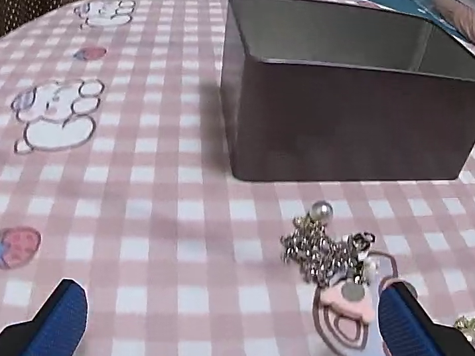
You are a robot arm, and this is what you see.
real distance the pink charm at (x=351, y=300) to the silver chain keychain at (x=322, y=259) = 2.4 centimetres.
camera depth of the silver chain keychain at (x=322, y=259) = 17.1 centimetres.
